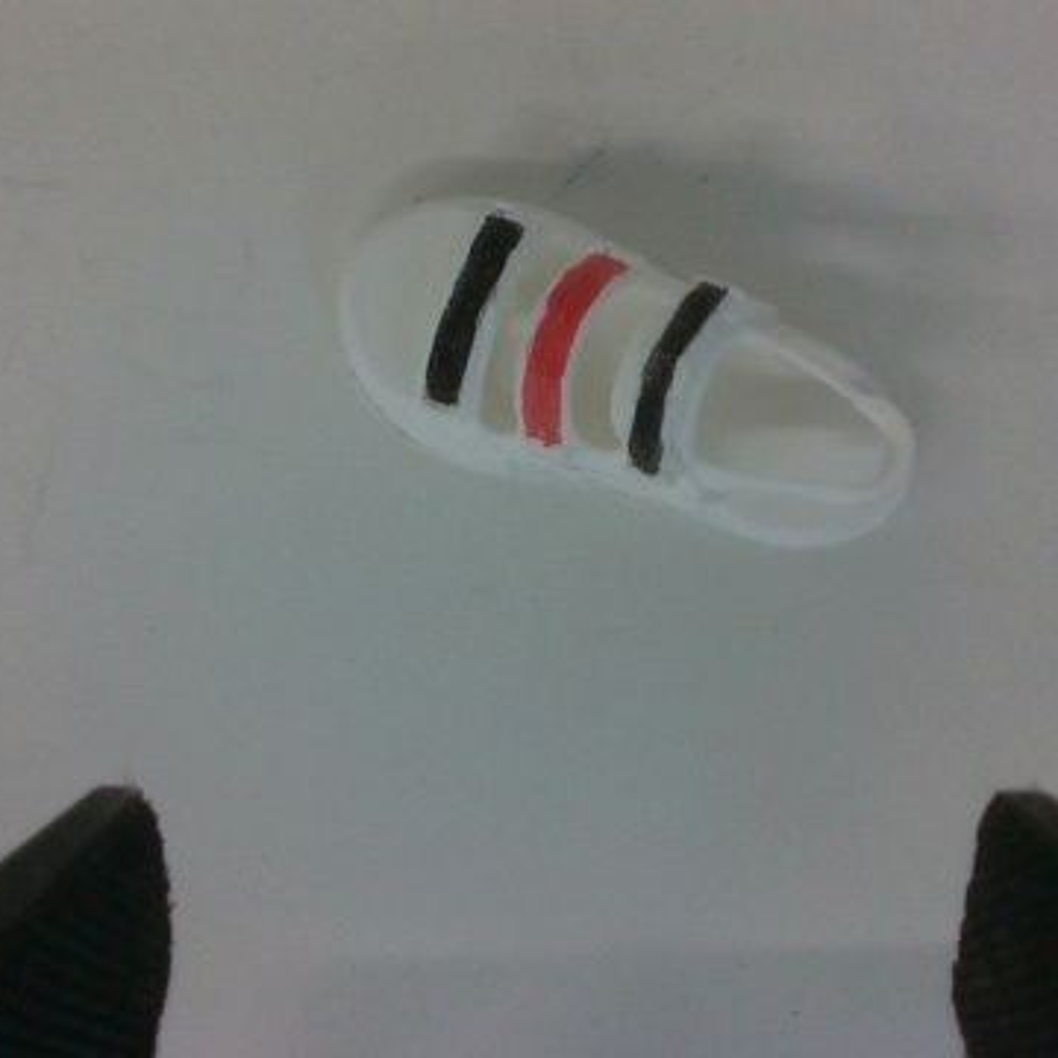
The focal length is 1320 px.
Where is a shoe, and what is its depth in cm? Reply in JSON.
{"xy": [615, 365], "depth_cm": 25.6}
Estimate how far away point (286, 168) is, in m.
0.30
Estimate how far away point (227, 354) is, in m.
0.30
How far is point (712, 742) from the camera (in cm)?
31.0
